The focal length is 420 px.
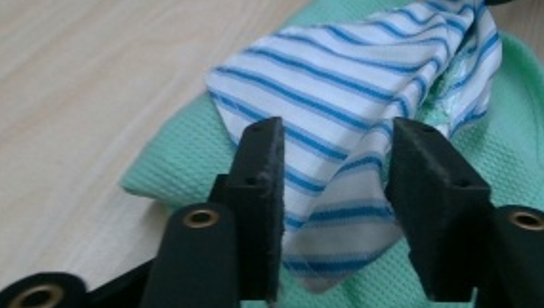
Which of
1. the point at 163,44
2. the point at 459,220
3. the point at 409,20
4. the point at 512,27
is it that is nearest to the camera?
the point at 459,220

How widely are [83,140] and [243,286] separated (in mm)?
126

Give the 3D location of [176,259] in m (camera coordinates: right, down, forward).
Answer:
(-0.014, 0.015, 0.062)

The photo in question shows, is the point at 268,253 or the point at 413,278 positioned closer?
the point at 268,253

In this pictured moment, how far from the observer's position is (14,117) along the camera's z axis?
0.179 metres

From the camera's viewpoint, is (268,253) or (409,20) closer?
(268,253)

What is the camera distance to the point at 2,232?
6.17 inches

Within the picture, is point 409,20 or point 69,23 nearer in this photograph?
point 409,20

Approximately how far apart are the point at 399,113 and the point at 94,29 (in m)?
0.155

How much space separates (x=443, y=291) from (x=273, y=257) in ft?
0.106

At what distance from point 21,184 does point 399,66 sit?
0.152 m

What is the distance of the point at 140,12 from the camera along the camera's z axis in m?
0.212

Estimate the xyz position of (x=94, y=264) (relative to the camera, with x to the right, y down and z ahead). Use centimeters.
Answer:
(-6.2, 3.9, 15.4)

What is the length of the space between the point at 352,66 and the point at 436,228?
98 mm

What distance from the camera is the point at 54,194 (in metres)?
0.164

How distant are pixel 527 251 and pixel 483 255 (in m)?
0.012

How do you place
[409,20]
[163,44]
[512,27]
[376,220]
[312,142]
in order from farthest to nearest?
[512,27] → [163,44] → [409,20] → [312,142] → [376,220]

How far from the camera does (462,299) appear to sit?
7.7cm

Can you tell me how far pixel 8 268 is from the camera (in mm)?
151

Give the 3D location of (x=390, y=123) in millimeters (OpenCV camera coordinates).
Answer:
(36, -9, 123)

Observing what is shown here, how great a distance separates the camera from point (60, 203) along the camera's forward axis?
0.534 ft

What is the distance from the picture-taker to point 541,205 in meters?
0.171

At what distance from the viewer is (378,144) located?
4.60 inches
